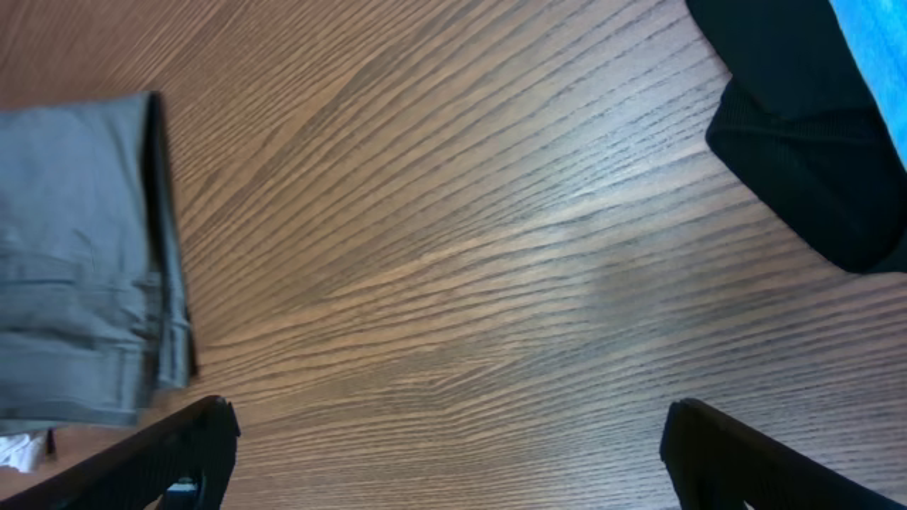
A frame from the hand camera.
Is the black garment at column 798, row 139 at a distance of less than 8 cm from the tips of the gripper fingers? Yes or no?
no

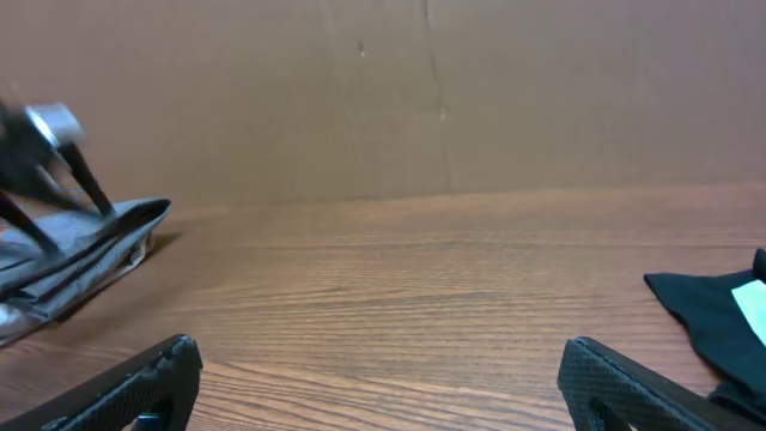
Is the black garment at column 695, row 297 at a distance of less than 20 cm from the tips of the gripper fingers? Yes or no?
no

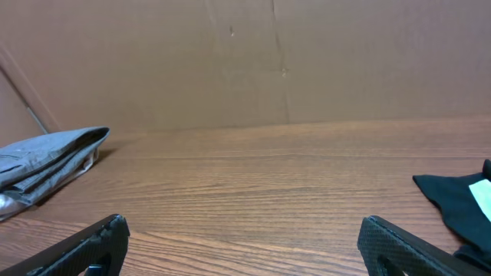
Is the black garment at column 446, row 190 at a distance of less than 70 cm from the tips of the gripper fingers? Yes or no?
yes

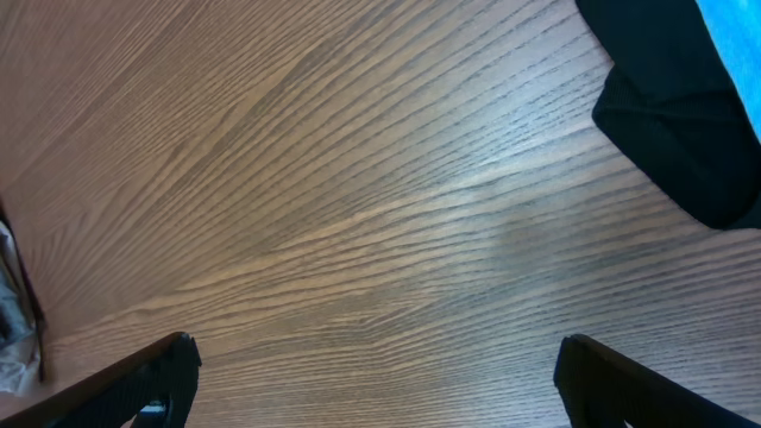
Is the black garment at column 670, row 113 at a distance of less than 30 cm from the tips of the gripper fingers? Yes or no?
yes

